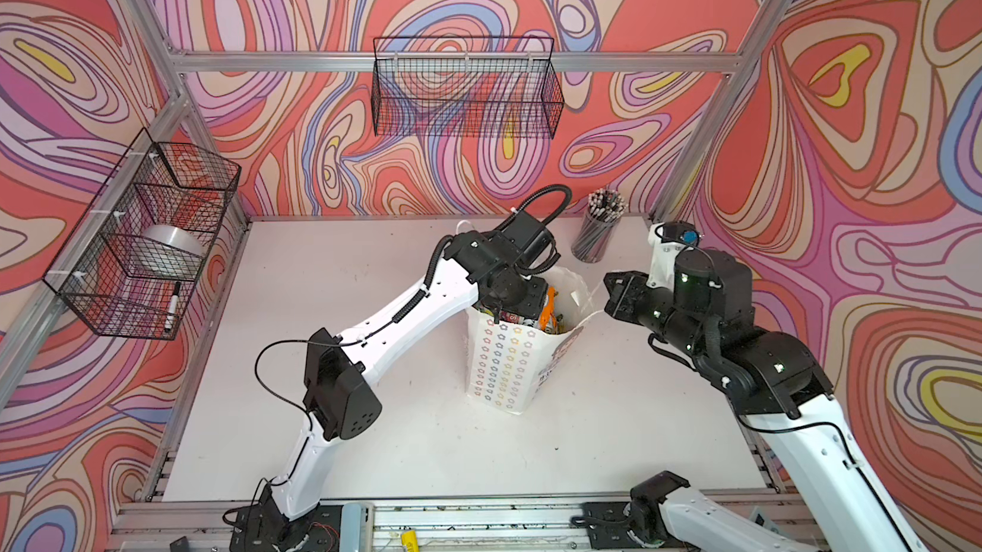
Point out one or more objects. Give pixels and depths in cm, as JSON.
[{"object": "aluminium frame rail", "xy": [380, 61], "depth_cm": 90.1}, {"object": "yellow handled tool", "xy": [409, 538], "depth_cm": 71.9}, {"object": "cup of striped straws", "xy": [607, 206], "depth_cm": 101.6}]
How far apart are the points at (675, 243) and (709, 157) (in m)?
0.666
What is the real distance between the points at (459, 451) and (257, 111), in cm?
87.8
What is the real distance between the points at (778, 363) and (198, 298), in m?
1.094
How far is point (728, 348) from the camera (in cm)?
46.5
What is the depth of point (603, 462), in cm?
83.0
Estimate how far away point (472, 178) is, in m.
1.189
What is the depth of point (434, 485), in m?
0.793
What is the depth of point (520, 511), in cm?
77.3
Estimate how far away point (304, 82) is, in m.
0.981
